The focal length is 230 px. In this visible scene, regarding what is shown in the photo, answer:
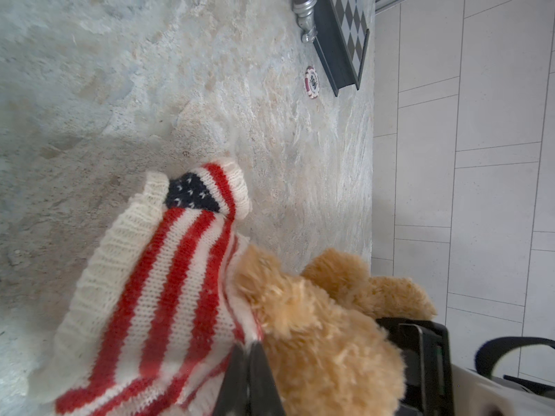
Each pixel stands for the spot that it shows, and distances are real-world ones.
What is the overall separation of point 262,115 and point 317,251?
0.228 metres

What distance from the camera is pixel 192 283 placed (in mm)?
102

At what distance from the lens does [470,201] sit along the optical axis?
63.5 cm

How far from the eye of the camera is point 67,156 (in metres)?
0.119

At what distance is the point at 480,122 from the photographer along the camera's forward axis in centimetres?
61.5

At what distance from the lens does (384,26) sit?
0.696 m

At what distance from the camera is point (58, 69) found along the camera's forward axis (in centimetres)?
11.7

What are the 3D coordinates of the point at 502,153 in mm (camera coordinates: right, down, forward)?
(494, -111, 600)

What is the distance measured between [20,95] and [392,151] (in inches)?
29.82

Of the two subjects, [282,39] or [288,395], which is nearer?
[288,395]

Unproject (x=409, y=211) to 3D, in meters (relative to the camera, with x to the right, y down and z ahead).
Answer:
(0.359, 0.014, 0.703)

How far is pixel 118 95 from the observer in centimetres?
14.2

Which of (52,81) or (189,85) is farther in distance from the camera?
(189,85)

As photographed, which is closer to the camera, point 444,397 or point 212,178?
point 212,178

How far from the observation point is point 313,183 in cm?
37.9

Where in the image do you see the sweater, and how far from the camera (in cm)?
[160,288], 9.6 cm

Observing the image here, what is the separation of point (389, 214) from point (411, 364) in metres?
0.604

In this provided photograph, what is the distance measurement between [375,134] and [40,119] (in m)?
0.751
